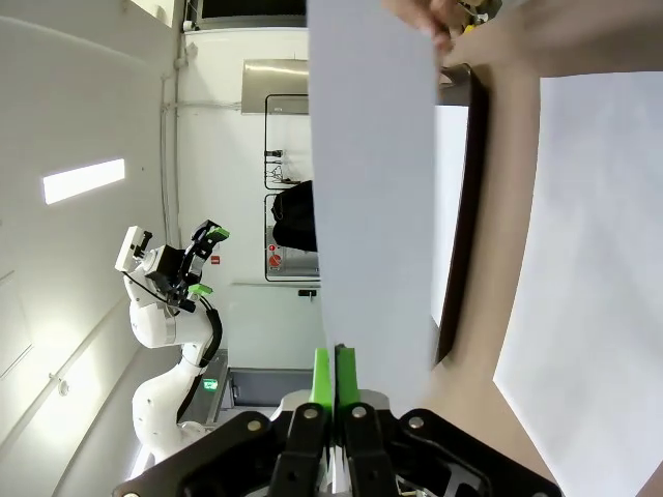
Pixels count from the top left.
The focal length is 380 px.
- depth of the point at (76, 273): 226 cm
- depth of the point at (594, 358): 21 cm
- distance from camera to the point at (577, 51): 20 cm
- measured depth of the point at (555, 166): 25 cm
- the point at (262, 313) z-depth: 469 cm
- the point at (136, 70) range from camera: 281 cm
